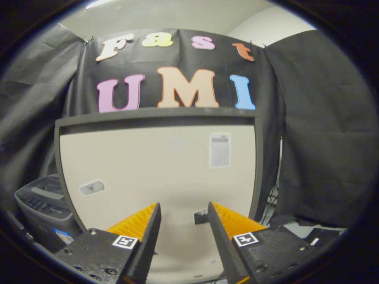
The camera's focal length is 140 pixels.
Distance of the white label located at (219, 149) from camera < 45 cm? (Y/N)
Y
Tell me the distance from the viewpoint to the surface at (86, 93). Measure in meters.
0.611 m
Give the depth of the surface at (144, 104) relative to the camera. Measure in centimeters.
64.9 cm
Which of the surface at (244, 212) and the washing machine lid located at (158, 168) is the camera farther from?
The surface at (244, 212)
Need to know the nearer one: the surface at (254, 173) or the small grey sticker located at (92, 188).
The small grey sticker located at (92, 188)
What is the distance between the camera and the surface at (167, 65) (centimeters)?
66.5 cm
